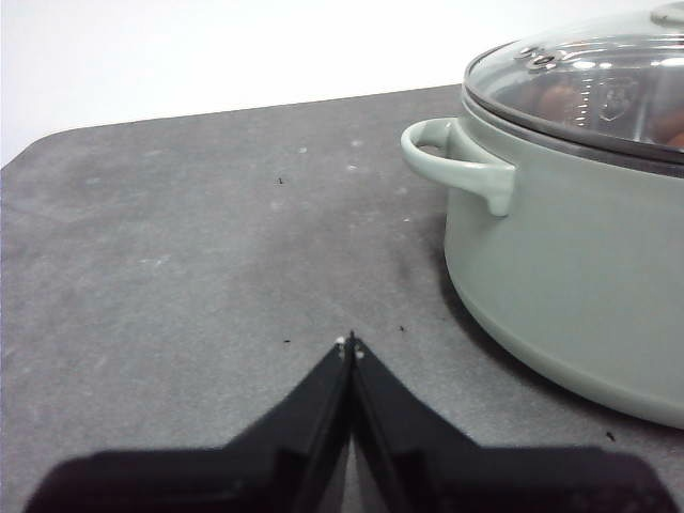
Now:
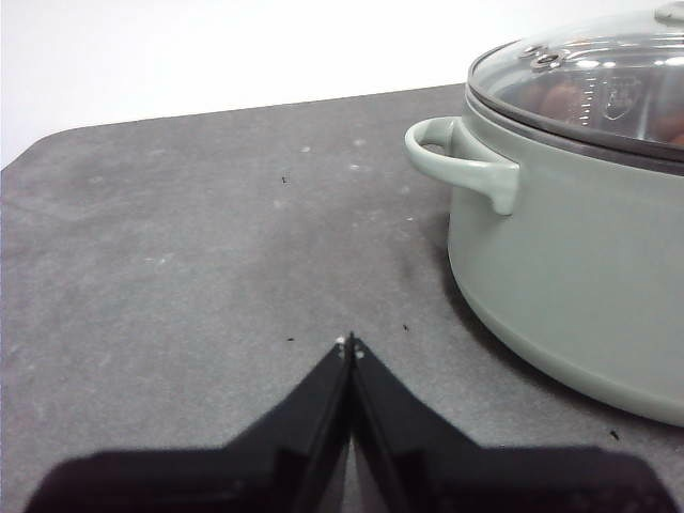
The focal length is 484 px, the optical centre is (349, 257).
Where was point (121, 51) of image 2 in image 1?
[118, 52]
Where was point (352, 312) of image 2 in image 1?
[348, 314]
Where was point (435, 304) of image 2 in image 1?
[432, 305]
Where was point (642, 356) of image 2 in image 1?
[639, 358]
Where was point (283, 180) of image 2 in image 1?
[280, 181]
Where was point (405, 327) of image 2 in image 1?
[402, 328]
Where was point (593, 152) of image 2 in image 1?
[589, 153]
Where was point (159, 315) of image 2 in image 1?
[155, 317]
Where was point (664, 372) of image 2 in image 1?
[660, 374]
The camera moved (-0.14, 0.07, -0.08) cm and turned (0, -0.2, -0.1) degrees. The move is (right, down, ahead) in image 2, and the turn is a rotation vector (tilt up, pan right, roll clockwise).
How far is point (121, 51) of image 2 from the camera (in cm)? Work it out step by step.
Match in image 1: (118, 52)
Lens distortion: small
Corrected for the turn = (118, 52) rotated by (0, 0.2, 0.1) degrees = (120, 52)
Disparity in x = 120 - 121 = -1 px, too small to triangulate
Estimated depth ≈ 68.4 cm
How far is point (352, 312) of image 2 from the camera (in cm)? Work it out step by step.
Match in image 1: (348, 314)
Lens distortion: small
Corrected for the turn = (348, 314) rotated by (0, 0.2, 0.1) degrees = (350, 314)
Disparity in x = 350 - 352 = -2 px, too small to triangulate
Estimated depth ≈ 32.4 cm
